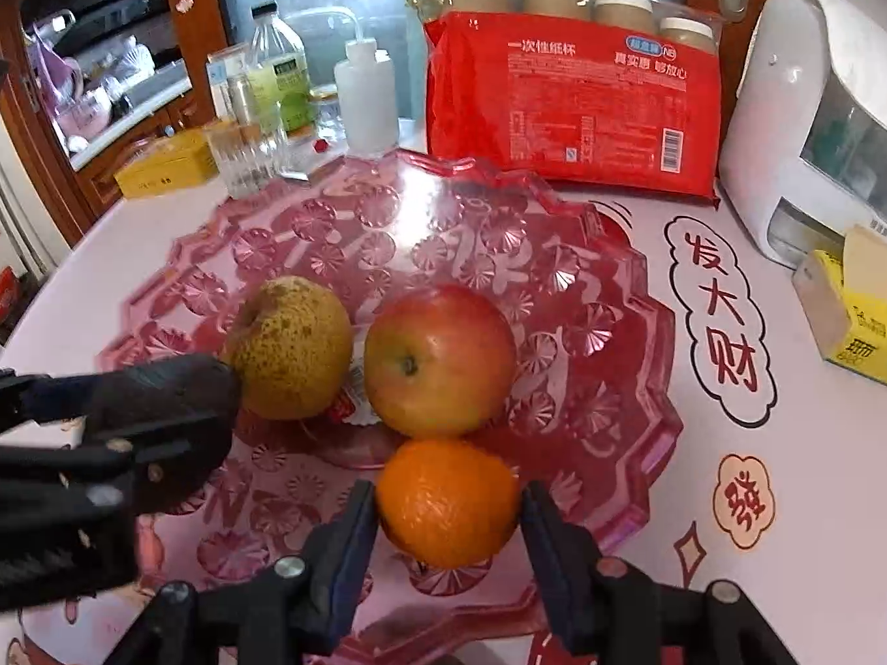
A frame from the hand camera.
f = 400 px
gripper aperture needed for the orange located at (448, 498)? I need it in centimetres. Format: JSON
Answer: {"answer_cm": 4.0}
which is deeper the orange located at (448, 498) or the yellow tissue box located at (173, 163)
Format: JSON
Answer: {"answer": "yellow tissue box"}
